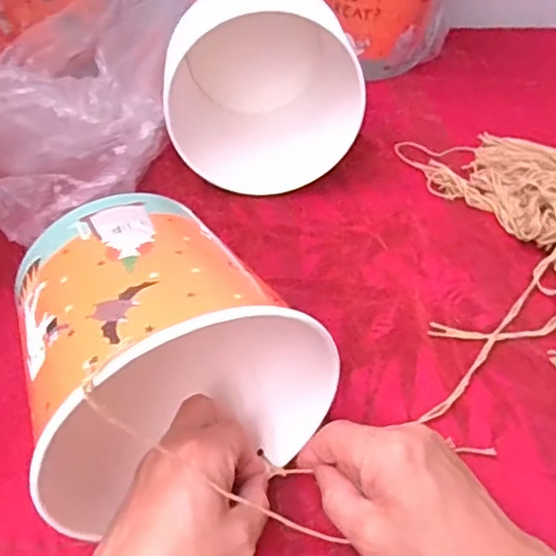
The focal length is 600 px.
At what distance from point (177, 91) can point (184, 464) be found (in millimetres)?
412

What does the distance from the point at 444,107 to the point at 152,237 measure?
49.6 cm

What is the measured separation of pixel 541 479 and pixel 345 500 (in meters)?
0.150

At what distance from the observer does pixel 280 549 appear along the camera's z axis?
349 mm

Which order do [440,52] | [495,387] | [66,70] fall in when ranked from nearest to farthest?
[495,387] → [66,70] → [440,52]

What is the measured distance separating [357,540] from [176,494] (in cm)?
9.8

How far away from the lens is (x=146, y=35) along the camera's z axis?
1.947 ft

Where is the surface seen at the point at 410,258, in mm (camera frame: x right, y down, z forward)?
(114, -17, 521)

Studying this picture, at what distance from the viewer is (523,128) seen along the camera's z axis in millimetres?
687

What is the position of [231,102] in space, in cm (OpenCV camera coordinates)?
(-4.7, -17.8, 60.5)

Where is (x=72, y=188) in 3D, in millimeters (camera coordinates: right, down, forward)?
(-171, -75, 491)

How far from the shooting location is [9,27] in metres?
0.581

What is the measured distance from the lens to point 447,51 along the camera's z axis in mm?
761

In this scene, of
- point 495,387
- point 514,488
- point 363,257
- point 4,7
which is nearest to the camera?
point 514,488

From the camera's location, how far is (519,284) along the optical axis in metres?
0.503

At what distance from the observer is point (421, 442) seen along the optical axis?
1.037 ft

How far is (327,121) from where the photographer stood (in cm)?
56.5

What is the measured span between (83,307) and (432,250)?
336mm

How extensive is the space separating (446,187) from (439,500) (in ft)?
1.137

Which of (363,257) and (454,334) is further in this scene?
(363,257)

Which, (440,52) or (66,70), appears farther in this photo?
(440,52)

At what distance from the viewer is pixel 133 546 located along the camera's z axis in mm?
281

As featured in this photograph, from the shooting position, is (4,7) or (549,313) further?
(4,7)
